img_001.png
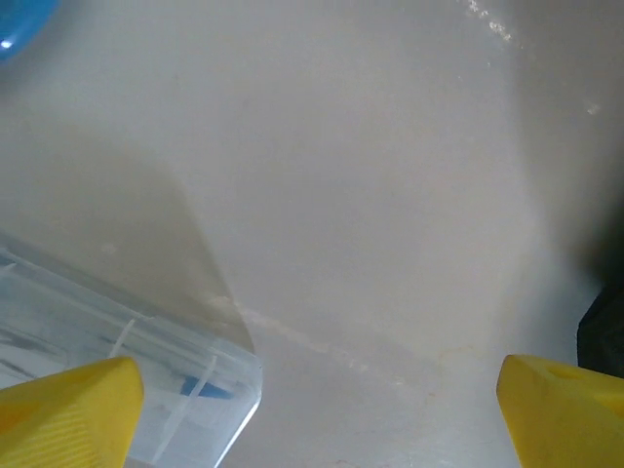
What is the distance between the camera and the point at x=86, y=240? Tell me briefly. 0.117 m, roughly.
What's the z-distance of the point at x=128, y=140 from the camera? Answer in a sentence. I'd say 0.111 m.
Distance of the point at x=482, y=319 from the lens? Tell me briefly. Around 0.141 m.
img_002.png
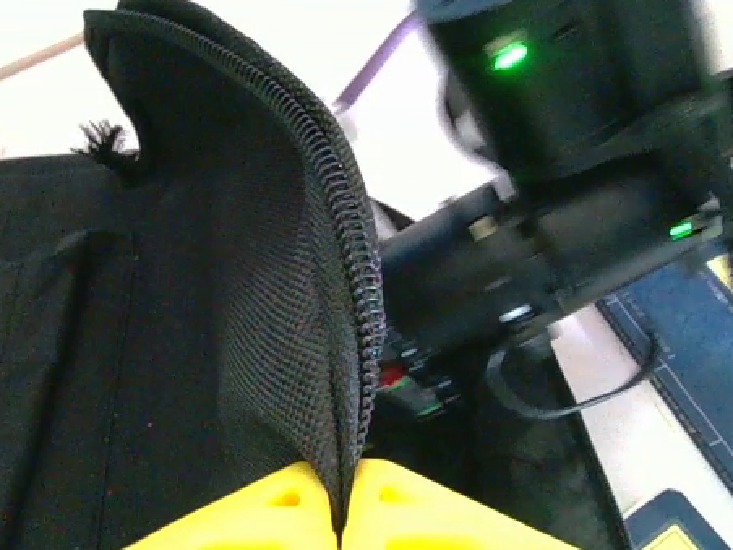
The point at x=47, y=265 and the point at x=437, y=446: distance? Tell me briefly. Close to 0.206 m.
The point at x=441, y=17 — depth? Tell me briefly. Close to 0.165 m.
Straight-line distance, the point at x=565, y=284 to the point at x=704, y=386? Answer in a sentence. My estimate is 0.237 m.
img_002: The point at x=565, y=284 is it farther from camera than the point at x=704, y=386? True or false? false
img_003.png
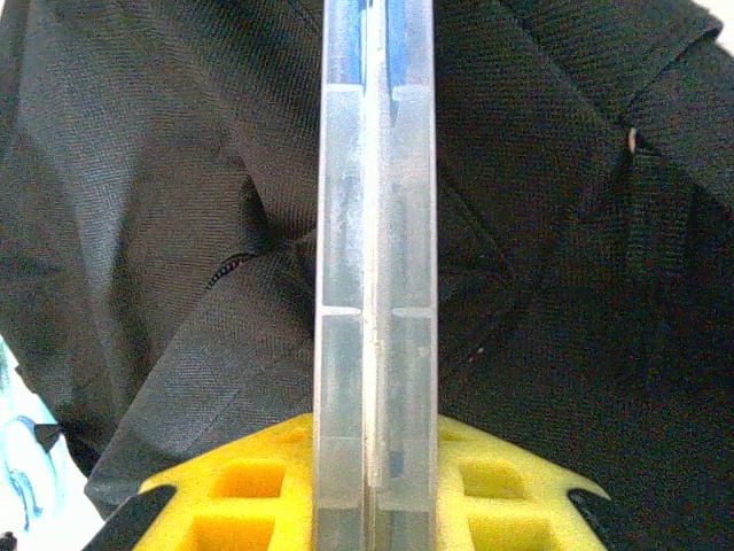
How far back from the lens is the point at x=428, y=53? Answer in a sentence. That's 0.070 m.
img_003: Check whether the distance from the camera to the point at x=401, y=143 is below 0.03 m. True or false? false
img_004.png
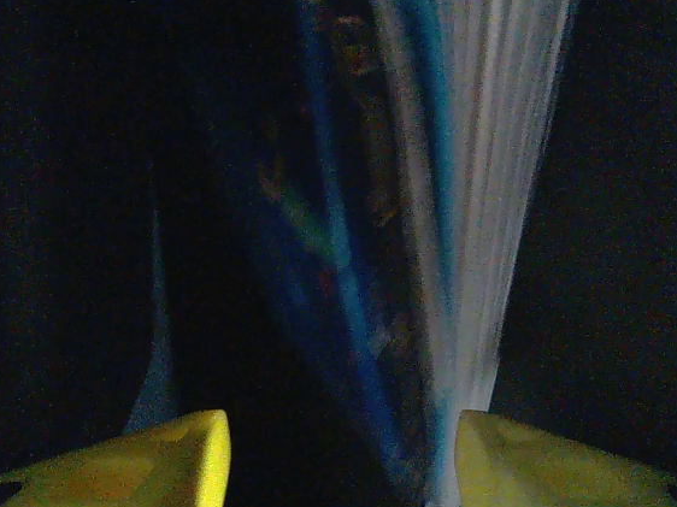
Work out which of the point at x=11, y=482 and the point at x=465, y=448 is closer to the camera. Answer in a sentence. The point at x=11, y=482 is closest.
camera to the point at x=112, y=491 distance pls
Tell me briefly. 0.071 m, roughly.
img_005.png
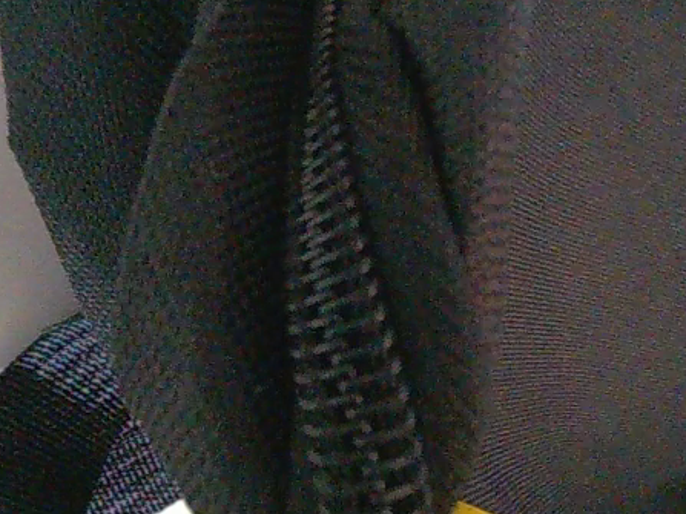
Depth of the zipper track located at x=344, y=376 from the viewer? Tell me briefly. Maybe 0.059 m.
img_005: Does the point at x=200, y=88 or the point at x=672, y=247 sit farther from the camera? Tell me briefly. Farther: the point at x=672, y=247
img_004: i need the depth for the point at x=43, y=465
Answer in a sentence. The point at x=43, y=465 sits about 0.068 m away.
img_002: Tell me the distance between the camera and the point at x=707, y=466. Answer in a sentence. It's 0.370 m away.
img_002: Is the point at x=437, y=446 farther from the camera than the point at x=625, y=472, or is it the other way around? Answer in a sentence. My answer is the point at x=625, y=472.
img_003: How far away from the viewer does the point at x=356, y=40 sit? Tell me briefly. About 0.071 m.
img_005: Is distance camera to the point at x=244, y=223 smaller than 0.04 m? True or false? false
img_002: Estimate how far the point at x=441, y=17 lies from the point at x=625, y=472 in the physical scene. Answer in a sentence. It's about 0.288 m.
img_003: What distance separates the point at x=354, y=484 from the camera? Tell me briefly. Looks like 0.062 m.
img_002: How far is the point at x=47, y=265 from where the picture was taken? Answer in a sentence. It's about 0.308 m away.
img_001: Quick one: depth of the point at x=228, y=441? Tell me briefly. Close to 0.142 m.
